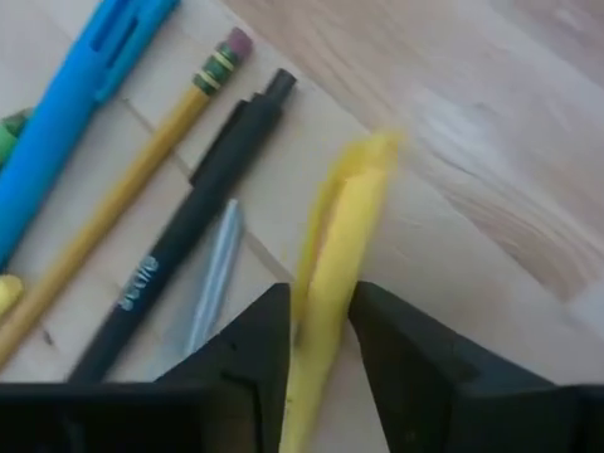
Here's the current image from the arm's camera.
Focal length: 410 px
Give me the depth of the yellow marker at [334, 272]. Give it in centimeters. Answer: 10.5 cm
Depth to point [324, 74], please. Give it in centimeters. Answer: 11.7 cm
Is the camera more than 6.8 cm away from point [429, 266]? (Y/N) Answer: Y
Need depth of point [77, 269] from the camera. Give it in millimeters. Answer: 133 mm
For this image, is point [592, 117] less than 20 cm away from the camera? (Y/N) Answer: Y
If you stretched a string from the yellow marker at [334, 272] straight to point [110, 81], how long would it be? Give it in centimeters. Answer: 9.4 cm
